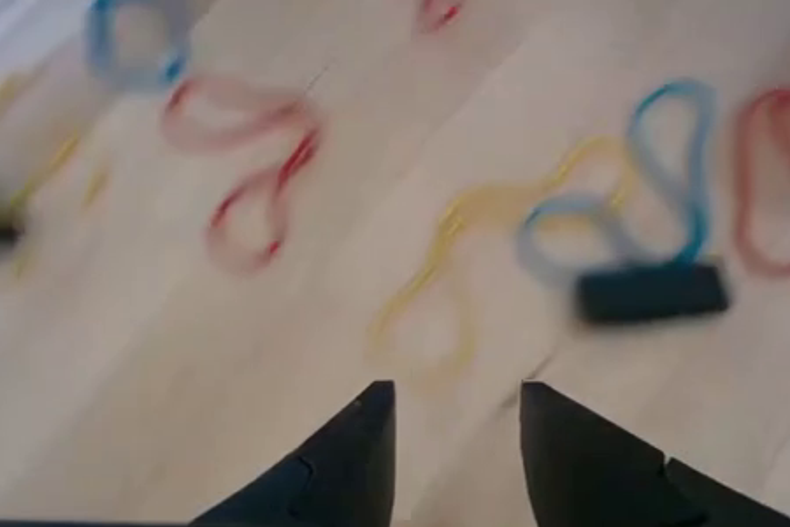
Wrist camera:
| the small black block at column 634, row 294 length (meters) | 0.056 |
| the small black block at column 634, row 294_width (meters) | 0.022 |
